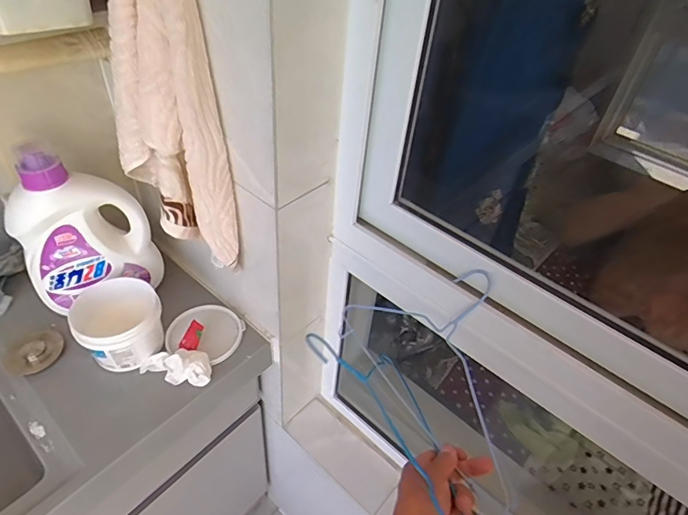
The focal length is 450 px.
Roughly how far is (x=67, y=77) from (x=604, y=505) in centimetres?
131.8

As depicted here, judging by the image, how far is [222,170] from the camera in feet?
1.943

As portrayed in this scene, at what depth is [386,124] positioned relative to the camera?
56.7 cm

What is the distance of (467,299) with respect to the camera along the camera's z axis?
1.934 ft

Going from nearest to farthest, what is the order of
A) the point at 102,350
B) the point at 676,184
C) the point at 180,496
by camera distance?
1. the point at 102,350
2. the point at 180,496
3. the point at 676,184

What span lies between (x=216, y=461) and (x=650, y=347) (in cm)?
119.1

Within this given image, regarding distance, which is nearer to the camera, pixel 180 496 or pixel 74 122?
pixel 74 122

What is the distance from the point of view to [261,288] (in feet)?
2.420

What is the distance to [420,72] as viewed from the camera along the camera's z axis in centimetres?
52.0

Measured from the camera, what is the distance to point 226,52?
0.501m

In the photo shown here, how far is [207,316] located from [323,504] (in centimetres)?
61.3

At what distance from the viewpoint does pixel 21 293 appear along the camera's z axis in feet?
2.685

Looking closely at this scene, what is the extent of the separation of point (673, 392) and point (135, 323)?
726 mm

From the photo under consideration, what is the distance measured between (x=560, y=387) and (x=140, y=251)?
2.225 feet

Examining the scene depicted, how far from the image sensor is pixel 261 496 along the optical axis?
1.325 meters

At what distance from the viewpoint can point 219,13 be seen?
0.476 meters

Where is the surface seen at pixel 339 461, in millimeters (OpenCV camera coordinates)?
(-9, 423, 942)

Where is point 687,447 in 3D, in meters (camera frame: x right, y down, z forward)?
(0.358, 0.198, 0.473)

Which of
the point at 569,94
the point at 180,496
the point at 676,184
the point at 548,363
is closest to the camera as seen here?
the point at 548,363

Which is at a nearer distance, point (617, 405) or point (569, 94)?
point (617, 405)

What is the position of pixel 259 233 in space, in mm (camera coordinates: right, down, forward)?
(-120, -34, 646)

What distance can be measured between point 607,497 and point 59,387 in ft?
3.601

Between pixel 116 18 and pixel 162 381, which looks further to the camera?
pixel 162 381
